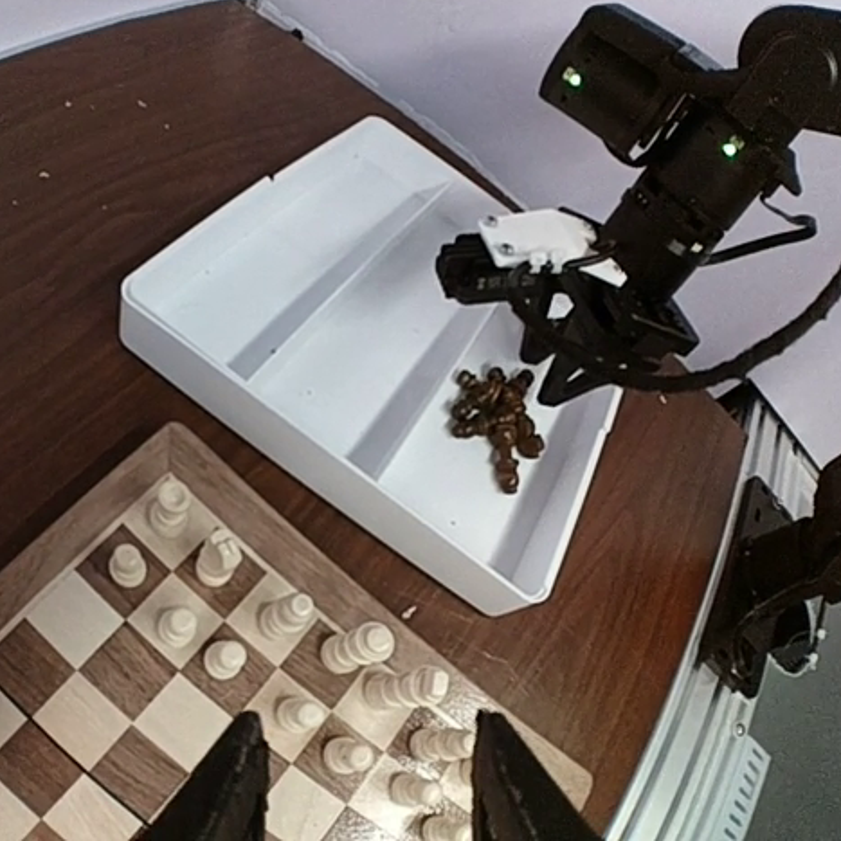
[INFO] the board seen at 71,687 offset from gripper (L/R) (metres; use signs: + is right): -0.119
[INFO] L/R of the white tray seen at 299,314 w.r.t. gripper: left
[INFO] fingertips to the board seen at 71,687 along approach axis (metres): 0.082
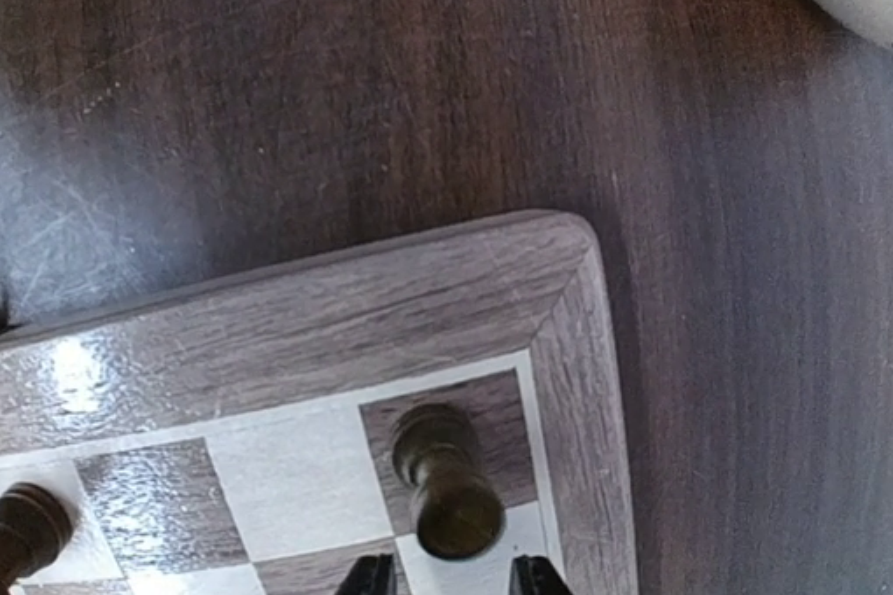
[INFO] the dark brown chessmen seen at 436,455 offset from gripper (L/R) (metres; count right as positive): -0.003
[INFO] L/R of the square checkered wooden chessboard seen at 221,531 w.r.t. gripper: left
[INFO] fingertips to the dark brown chessmen seen at 436,455 along approach axis (metres): 0.011
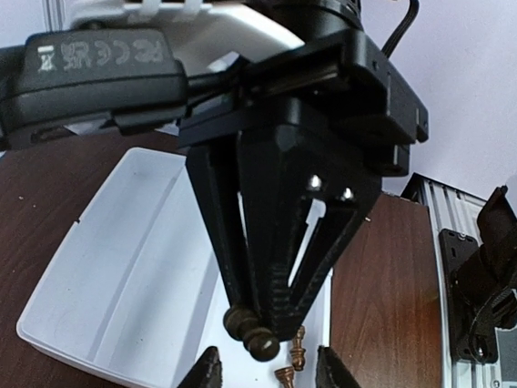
[INFO] the white two-compartment plastic tray seen at 127,304 offset from gripper (L/R) (metres; count right as positive): -0.138
[INFO] fingertips to the white two-compartment plastic tray seen at 127,304 along approach axis (metres): 0.137
